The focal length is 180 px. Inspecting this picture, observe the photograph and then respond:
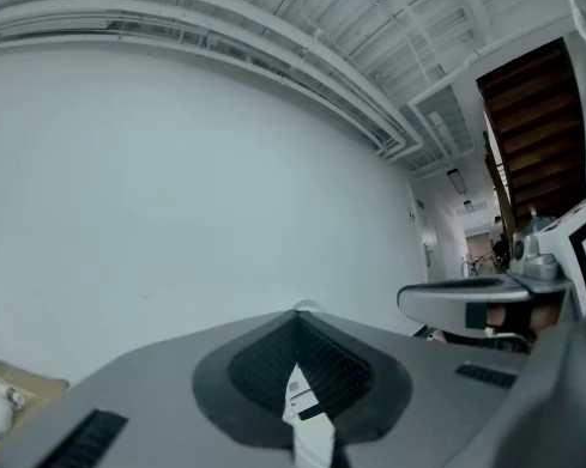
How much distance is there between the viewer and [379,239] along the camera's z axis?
59.71 inches

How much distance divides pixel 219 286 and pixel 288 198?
62.1 cm

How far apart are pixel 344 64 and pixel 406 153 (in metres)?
1.47

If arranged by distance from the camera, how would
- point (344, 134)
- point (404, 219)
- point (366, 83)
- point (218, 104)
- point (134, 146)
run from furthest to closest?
1. point (404, 219)
2. point (344, 134)
3. point (366, 83)
4. point (218, 104)
5. point (134, 146)

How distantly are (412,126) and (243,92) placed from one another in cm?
192.5

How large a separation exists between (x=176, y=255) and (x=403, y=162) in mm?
3102

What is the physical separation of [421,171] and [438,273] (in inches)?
66.70

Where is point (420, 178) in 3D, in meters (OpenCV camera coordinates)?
(2.290, -0.976, 2.770)

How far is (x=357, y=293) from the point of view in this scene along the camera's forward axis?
1.20 m

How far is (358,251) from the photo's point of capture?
1316mm

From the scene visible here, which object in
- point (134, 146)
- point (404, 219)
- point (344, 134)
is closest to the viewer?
point (134, 146)

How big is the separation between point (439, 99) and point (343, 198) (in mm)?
1803

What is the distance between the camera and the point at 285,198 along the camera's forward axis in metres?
1.05

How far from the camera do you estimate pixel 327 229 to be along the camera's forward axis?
46.58 inches

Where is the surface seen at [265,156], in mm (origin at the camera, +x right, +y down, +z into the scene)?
(-170, -478, 1042)

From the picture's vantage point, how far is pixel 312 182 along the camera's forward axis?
1.21 metres

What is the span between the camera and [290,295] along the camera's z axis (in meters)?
0.92

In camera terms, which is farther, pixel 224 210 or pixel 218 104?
pixel 218 104

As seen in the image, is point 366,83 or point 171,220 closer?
point 171,220

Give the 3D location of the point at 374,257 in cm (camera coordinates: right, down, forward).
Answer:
(67.2, 20.2, 141.4)

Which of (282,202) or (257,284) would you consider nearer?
(257,284)

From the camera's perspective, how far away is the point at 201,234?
2.469 feet

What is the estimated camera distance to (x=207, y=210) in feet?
2.59
